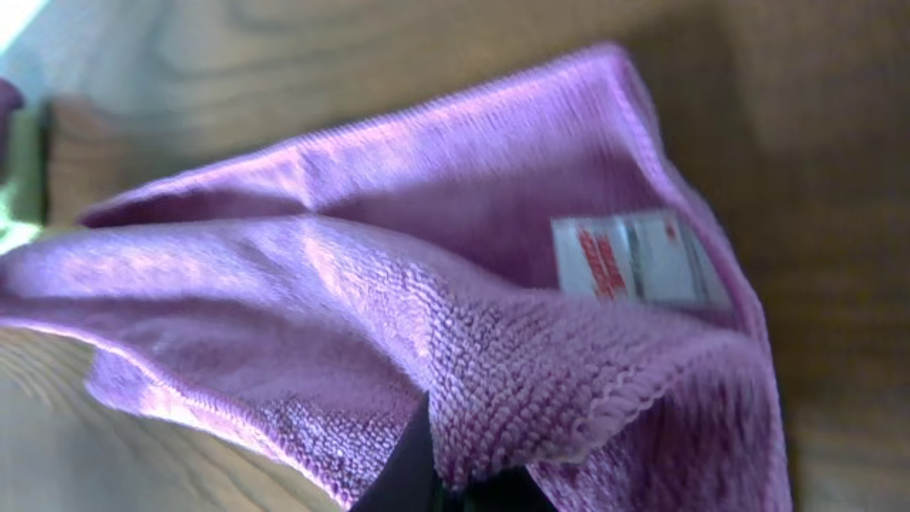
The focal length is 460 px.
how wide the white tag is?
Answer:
0.020 m.
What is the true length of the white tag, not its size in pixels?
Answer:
0.034 m.
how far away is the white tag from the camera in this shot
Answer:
0.105 m.
